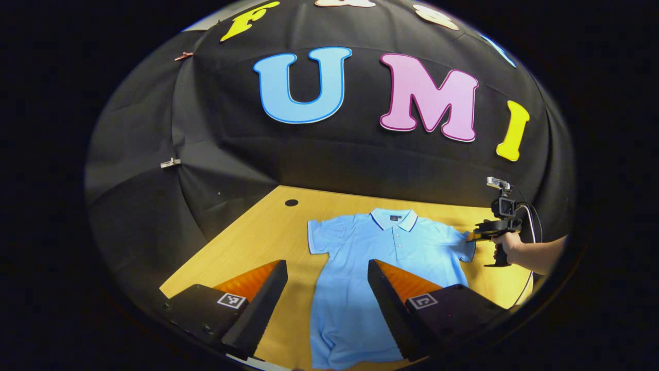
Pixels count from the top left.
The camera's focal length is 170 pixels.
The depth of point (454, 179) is 499 mm.
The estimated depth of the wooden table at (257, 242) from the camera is 427 mm.
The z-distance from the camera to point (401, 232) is 454 mm.
